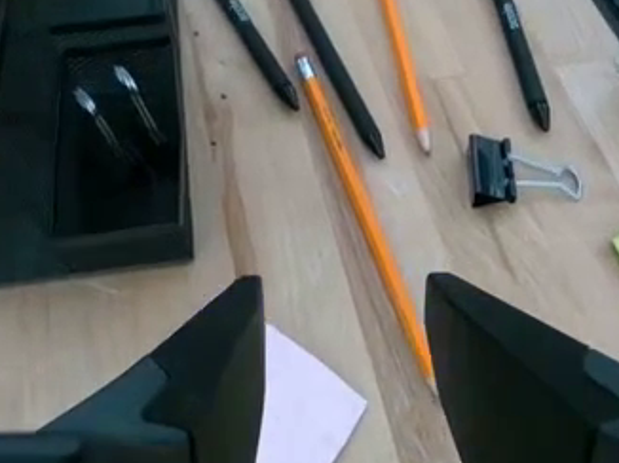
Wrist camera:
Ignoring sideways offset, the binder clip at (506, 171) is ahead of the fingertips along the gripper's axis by 0.172 m.
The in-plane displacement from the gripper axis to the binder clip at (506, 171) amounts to 0.091 m to the right and 0.035 m down.
